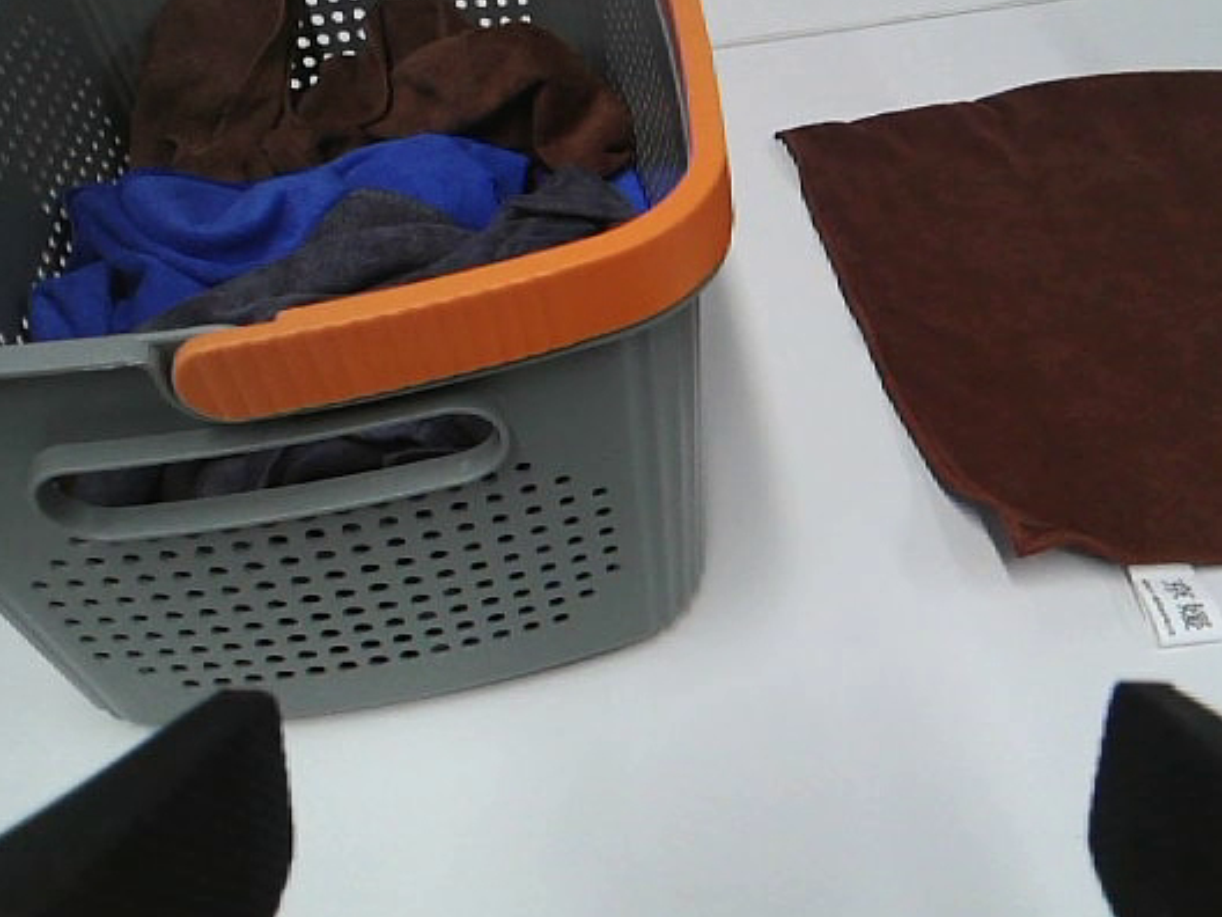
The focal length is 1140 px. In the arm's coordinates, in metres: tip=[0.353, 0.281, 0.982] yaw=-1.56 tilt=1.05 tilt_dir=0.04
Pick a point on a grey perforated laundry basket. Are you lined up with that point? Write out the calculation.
Grey perforated laundry basket: at (371, 540)
Spot straight below the gripper: below the image
Error right in the image ≈ -0.095 m
Error up in the image ≈ 0.141 m
Image right, in the arm's axes = (cos(yaw), sin(yaw)) = (cos(-1.56), sin(-1.56)) = (0.011, -1.000)
Image up, in the arm's axes = (-sin(yaw), cos(yaw)) = (1.000, 0.011)
Move = error right · image right + error up · image up = -0.095 · (0.011, -1.000) + 0.141 · (1.000, 0.011) = (0.140, 0.097) m
Target = tip + move = (0.353, 0.281) + (0.140, 0.097) = (0.493, 0.378) m
Length of the move = √(0.140² + 0.097²) = 0.170 m
Lined up (within 0.02 m)? 0.170 ≥ 0.02, so no
